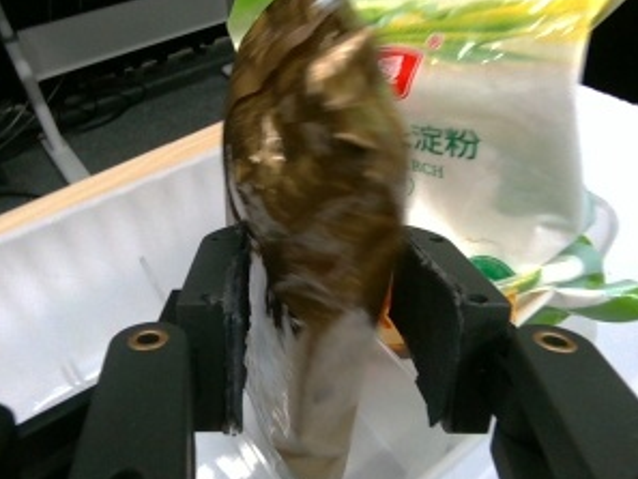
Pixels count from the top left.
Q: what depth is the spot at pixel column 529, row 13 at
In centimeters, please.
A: Maybe 13.1 cm.
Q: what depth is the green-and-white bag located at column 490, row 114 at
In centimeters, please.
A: Maybe 14.2 cm.
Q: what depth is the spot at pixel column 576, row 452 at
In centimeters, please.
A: Maybe 5.3 cm.
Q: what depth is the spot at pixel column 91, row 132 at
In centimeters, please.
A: Maybe 156.1 cm.
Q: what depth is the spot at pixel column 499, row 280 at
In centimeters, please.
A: Maybe 16.1 cm.
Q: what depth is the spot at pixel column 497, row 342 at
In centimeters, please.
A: Maybe 7.7 cm.
